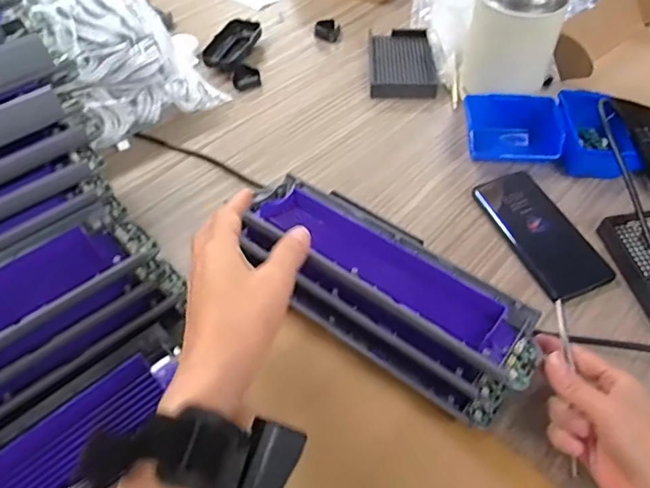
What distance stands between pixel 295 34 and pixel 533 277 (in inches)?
20.63

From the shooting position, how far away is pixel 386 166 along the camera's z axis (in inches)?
24.04

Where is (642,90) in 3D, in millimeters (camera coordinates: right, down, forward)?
(478, -231, 740)

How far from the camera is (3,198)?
42.3 centimetres

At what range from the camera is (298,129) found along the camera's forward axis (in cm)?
65.0

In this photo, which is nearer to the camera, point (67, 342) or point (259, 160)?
point (67, 342)

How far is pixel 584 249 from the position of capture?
507 millimetres

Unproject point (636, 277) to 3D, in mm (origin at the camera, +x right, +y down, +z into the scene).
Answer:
(308, 33, 486)

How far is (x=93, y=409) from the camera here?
1.287 ft

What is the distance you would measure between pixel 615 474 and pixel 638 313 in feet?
0.651

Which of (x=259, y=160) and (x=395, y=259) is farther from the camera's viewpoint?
(x=259, y=160)

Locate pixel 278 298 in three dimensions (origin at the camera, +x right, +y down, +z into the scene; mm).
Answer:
(-25, 30, 284)

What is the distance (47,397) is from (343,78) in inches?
20.38

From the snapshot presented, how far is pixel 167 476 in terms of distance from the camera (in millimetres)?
235

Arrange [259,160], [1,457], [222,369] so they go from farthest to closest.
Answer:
[259,160] > [1,457] > [222,369]

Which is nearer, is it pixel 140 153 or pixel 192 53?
pixel 140 153

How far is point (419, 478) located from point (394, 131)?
1.345 feet

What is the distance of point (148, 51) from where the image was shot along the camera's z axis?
604 millimetres

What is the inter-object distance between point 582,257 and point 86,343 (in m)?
0.458

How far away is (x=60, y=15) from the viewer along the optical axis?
550 millimetres

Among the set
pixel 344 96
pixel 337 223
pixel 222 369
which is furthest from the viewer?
pixel 344 96

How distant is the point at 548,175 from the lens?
1.940ft

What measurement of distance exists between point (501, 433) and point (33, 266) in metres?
0.395
